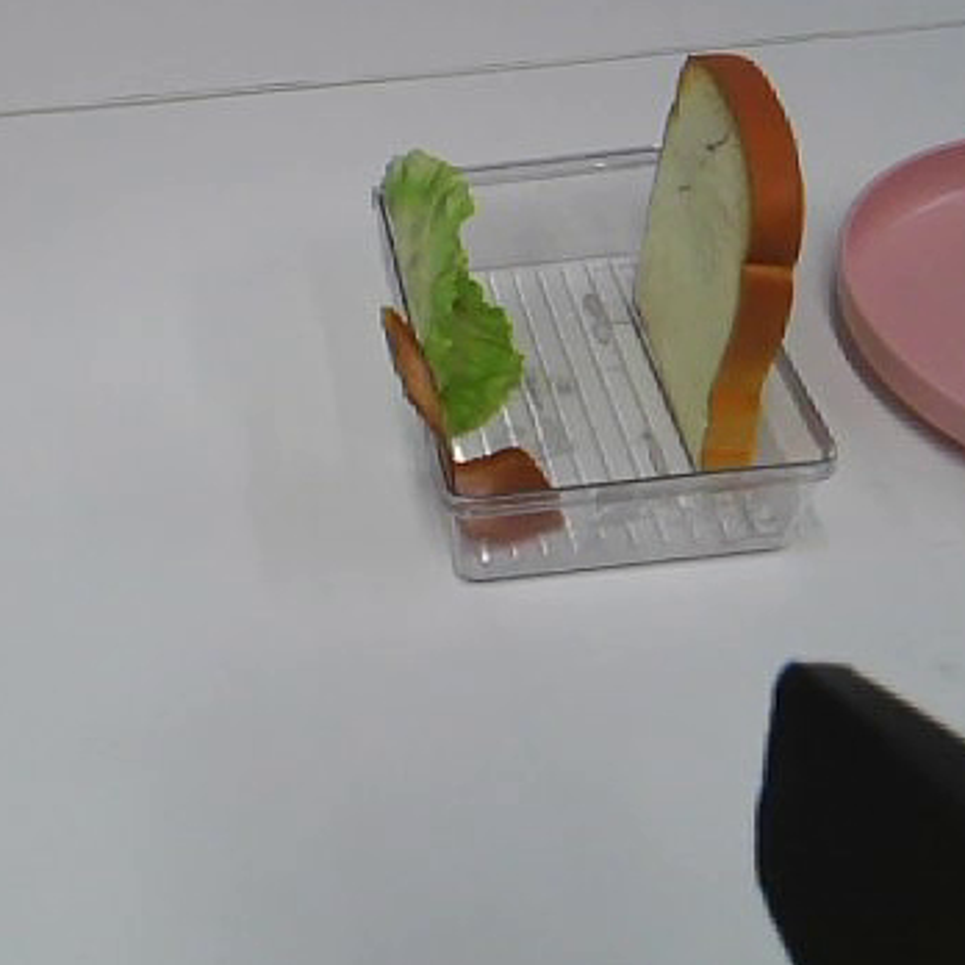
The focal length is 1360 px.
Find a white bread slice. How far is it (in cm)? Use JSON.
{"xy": [725, 206], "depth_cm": 46.3}
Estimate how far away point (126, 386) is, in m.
0.571
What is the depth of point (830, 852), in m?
0.108
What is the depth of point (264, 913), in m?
0.409
